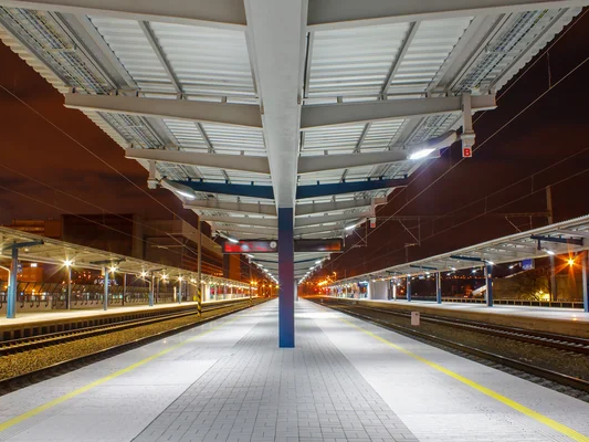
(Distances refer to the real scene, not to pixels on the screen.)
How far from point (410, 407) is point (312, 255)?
3152cm

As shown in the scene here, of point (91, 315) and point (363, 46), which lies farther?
point (91, 315)

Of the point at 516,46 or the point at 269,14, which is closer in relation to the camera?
the point at 269,14

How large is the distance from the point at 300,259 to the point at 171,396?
34.2 metres

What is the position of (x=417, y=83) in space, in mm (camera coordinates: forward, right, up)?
(8756, 1911, 2144)

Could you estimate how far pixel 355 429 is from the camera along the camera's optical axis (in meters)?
6.07

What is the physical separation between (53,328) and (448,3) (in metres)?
23.1

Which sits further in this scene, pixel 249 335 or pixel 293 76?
pixel 249 335

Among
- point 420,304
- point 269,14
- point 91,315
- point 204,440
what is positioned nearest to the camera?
point 269,14

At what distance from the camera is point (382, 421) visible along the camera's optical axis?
253 inches

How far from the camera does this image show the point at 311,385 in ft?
29.5

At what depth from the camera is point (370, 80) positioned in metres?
8.45

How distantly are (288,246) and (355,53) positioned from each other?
8.36m

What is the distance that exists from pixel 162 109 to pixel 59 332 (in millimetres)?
18360

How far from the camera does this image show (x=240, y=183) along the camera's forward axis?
15.8m

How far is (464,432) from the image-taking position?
19.4ft

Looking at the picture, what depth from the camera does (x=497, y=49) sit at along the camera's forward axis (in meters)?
7.48

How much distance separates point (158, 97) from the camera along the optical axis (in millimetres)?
8852

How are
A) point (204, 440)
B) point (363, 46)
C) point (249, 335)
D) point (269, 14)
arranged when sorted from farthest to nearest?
point (249, 335) → point (363, 46) → point (204, 440) → point (269, 14)

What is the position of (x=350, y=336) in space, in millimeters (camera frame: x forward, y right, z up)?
(19022, 1909, -3915)

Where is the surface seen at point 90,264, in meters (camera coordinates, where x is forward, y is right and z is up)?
(38.13, -13.97, -2.98)

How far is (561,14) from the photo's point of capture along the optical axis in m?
6.49

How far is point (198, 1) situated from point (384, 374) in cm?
739
